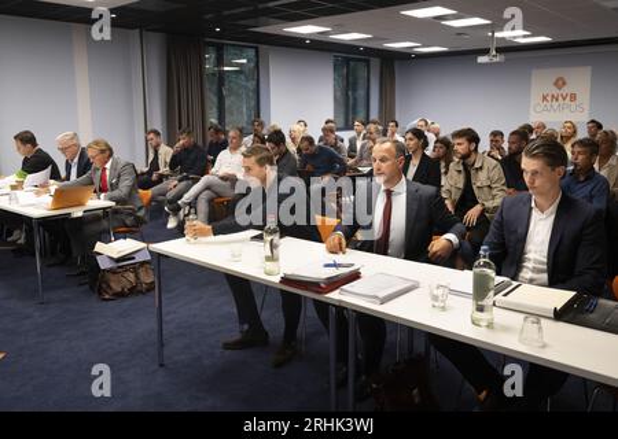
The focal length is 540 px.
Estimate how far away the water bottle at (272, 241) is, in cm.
264.3
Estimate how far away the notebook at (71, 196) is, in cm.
438.7
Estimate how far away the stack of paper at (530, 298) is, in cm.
207.0
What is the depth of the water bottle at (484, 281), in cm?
195.4
